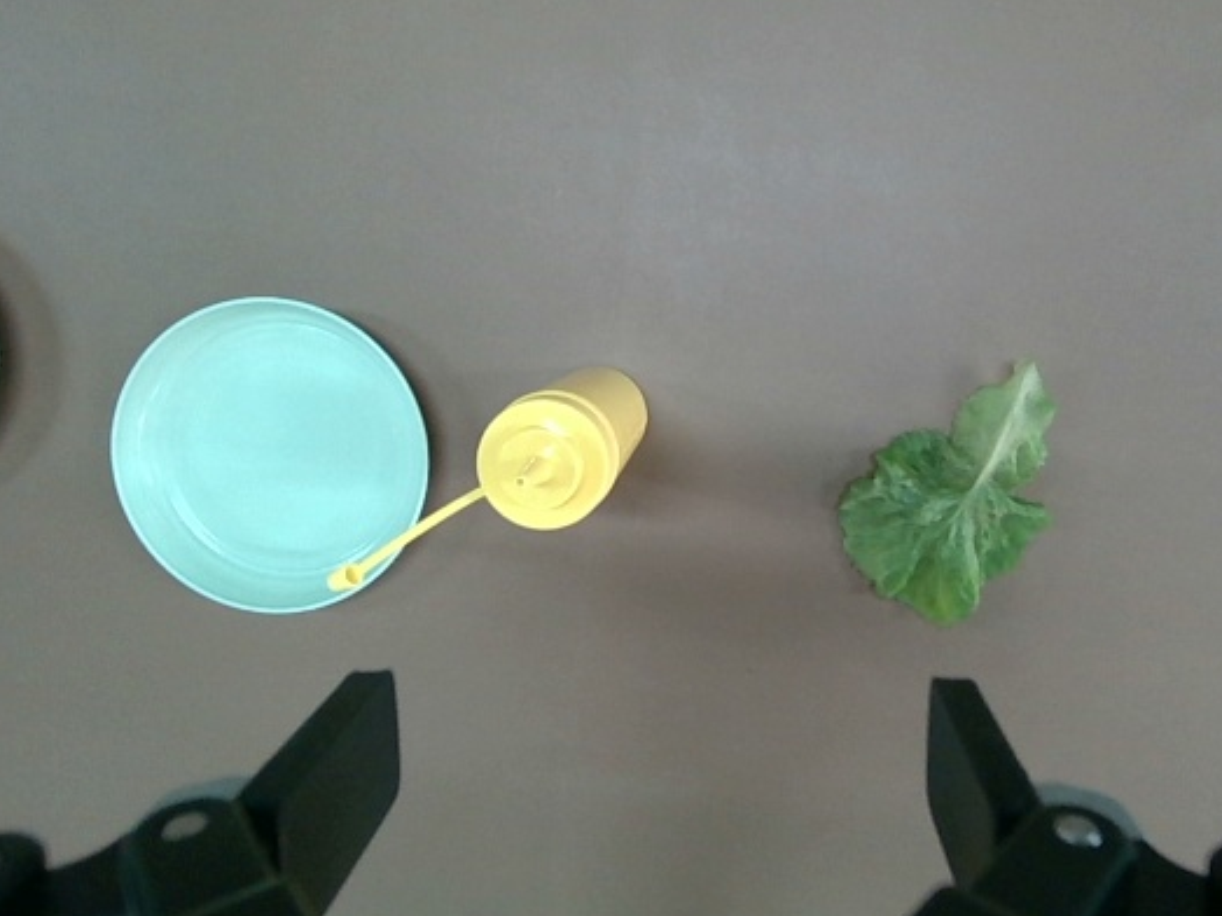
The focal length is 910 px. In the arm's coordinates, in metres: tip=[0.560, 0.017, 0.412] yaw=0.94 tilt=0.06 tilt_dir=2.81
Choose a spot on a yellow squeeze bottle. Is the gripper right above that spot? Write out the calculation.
Yellow squeeze bottle: at (566, 459)
Going straight down, the gripper lands at: (720, 424)
Gap right in the picture ≈ -0.066 m
Gap up in the picture ≈ 0.007 m (as if seen from straight overhead; perspective puts the point's pixel below the landing spot)
Picture right, in the arm's axes = (cos(yaw), sin(yaw)) = (cos(0.94), sin(0.94)) = (0.590, 0.808)
Picture up, in the arm's axes = (-sin(yaw), cos(yaw)) = (-0.808, 0.590)
Move = gap right * picture right + gap up * picture up = -0.066 * (0.590, 0.808) + 0.007 * (-0.808, 0.590) = (-0.045, -0.049) m
Target = tip + move = (0.560, 0.017) + (-0.045, -0.049) = (0.515, -0.032) m
Length of the move = sqrt((-0.045)^2 + (-0.049)^2) = 0.067 m
Lined up (within 0.02 m)? 0.067 >= 0.02, so no
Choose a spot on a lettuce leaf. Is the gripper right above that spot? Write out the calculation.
Lettuce leaf: at (949, 498)
Going straight down, the gripper lands at: (720, 424)
Gap right in the picture ≈ 0.142 m
Gap up in the picture ≈ -0.046 m
Picture right, in the arm's axes = (cos(yaw), sin(yaw)) = (cos(0.94), sin(0.94)) = (0.590, 0.808)
Picture up, in the arm's axes = (-sin(yaw), cos(yaw)) = (-0.808, 0.590)
Move = gap right * picture right + gap up * picture up = 0.142 * (0.590, 0.808) + (-0.046) * (-0.808, 0.590) = (0.121, 0.088) m
Target = tip + move = (0.560, 0.017) + (0.121, 0.088) = (0.681, 0.105) m
Length of the move = sqrt(0.121^2 + 0.088^2) = 0.150 m
Lined up (within 0.02 m)? 0.150 >= 0.02, so no
